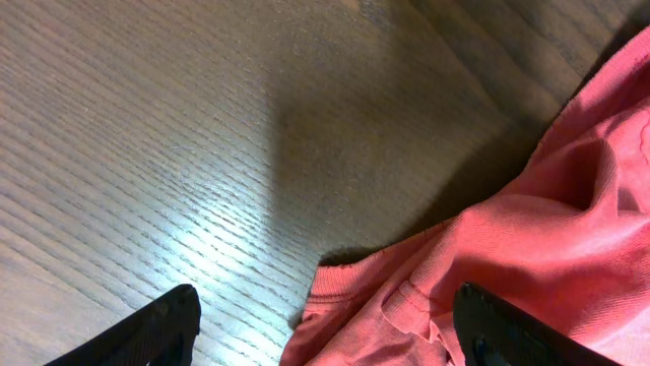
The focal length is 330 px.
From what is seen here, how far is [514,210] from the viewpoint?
0.444 ft

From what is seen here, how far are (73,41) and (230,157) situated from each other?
8.2 cm

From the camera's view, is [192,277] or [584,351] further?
[192,277]

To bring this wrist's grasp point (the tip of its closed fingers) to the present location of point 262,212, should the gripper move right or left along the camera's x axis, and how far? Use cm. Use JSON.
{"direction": "left", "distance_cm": 3.0}

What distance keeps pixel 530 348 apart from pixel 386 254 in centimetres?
9.9

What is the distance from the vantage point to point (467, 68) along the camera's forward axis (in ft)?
0.494

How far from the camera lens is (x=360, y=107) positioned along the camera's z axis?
15.1 cm

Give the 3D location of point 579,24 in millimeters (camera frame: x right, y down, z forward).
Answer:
(116, -73, 150)

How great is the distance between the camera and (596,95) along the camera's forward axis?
15.3 cm

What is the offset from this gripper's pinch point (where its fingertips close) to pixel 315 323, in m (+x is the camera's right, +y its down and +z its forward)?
(-0.005, 0.036, 0.068)

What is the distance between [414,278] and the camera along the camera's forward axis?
14.1 cm

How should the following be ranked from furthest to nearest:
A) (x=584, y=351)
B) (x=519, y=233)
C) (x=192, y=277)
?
(x=192, y=277) → (x=519, y=233) → (x=584, y=351)

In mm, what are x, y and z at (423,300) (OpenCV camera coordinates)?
(41, 50, 141)

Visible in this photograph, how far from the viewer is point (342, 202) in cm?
15.7

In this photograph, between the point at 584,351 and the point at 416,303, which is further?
the point at 416,303

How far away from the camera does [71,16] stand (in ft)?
0.456

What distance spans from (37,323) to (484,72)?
24.5 centimetres

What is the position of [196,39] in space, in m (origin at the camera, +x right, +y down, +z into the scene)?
(-0.057, -0.063, 0.143)

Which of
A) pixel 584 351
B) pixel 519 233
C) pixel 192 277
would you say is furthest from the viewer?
pixel 192 277

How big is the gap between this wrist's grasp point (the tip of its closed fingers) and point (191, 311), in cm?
3.7

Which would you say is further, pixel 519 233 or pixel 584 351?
pixel 519 233

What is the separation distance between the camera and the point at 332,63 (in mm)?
147

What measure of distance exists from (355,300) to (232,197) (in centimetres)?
7.7

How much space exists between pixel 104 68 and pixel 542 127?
0.203 m

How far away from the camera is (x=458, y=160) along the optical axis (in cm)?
15.7

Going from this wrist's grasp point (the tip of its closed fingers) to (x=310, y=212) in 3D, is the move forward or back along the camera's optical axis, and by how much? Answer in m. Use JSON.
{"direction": "forward", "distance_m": 0.062}
